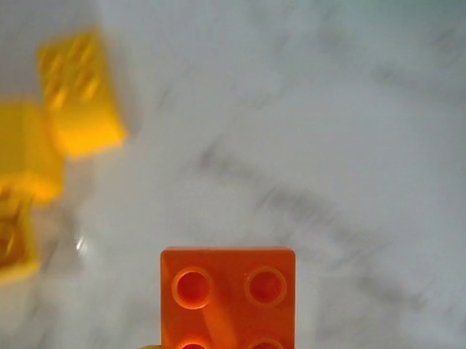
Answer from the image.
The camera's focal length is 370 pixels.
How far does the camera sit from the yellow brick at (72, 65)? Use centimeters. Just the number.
17.9
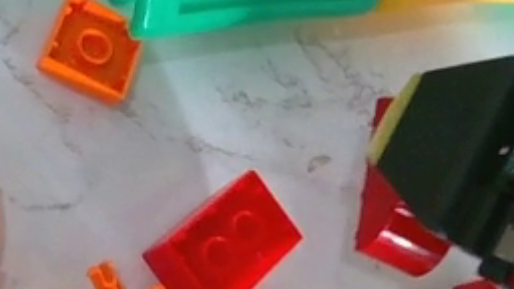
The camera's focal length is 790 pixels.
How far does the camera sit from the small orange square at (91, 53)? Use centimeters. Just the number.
28.4
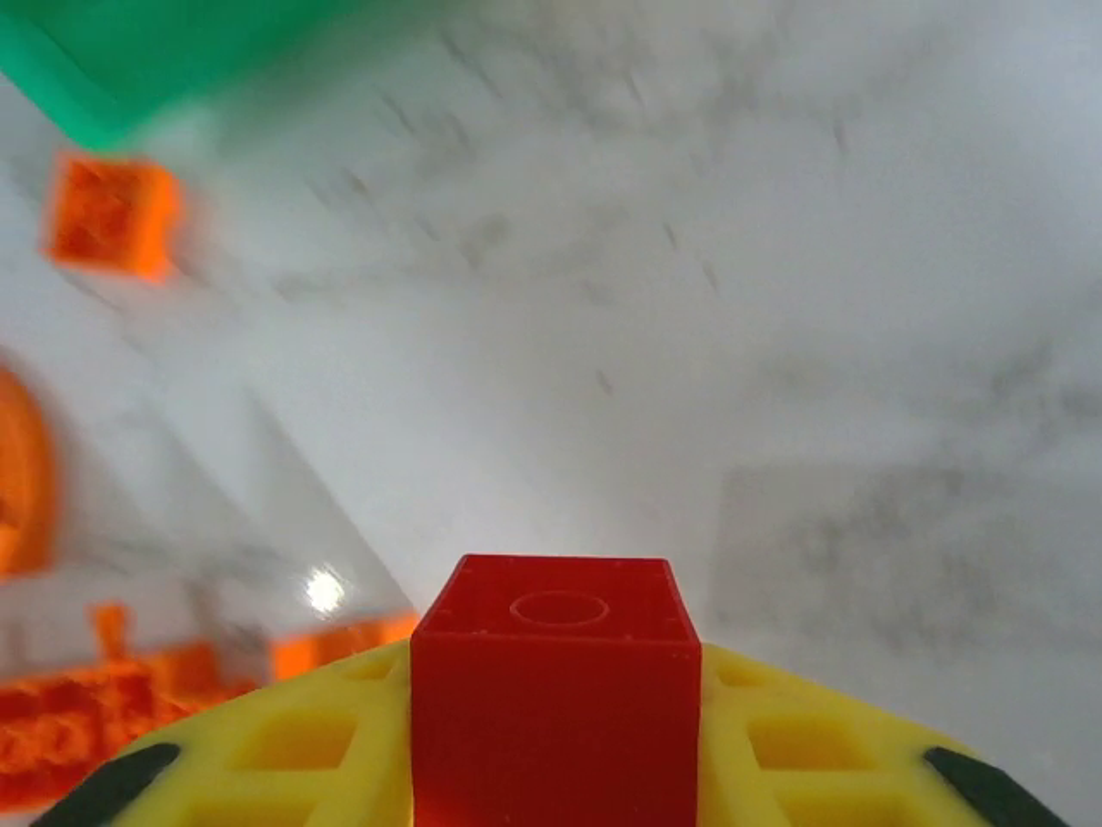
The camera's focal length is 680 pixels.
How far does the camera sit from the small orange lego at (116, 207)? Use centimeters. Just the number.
18.9
